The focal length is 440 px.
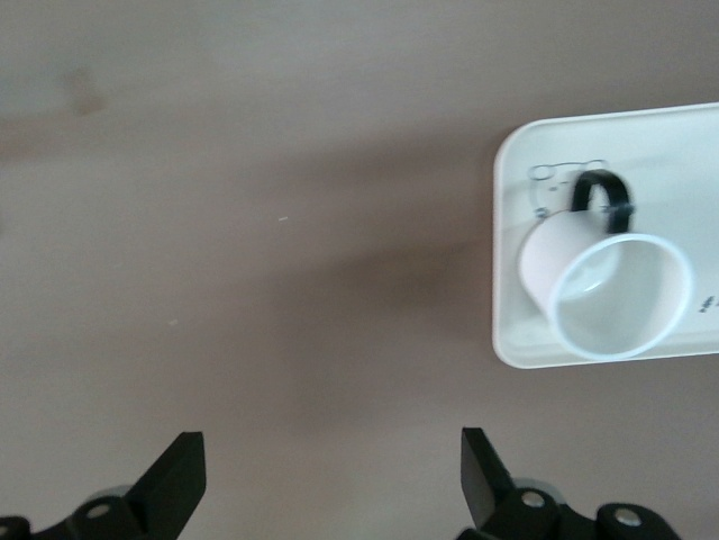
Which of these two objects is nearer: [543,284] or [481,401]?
[543,284]

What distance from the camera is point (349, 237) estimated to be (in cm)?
36.3

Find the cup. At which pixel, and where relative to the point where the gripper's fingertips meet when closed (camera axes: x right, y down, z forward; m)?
[607, 295], offset (0.226, -0.044, 0.217)

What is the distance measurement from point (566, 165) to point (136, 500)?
344 millimetres

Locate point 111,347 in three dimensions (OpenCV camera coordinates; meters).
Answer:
(-0.236, 0.068, 0.405)

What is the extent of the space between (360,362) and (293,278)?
0.10 m

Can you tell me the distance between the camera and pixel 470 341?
0.40 metres

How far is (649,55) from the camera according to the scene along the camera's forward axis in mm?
308

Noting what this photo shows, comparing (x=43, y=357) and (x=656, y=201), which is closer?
(x=656, y=201)

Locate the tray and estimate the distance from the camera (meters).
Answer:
[519, 215], 0.353 meters

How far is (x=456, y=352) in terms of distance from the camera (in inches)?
15.95

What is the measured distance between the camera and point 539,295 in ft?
1.05

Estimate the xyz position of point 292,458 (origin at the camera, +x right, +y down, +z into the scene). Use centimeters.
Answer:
(-7.4, 19.4, 45.7)

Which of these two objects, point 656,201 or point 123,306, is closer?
point 656,201

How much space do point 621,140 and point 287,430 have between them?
1.298 feet

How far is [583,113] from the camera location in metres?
0.32

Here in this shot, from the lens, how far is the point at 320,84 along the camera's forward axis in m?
0.32

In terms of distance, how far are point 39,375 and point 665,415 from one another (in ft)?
2.03

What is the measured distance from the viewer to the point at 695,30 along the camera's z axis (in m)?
0.30
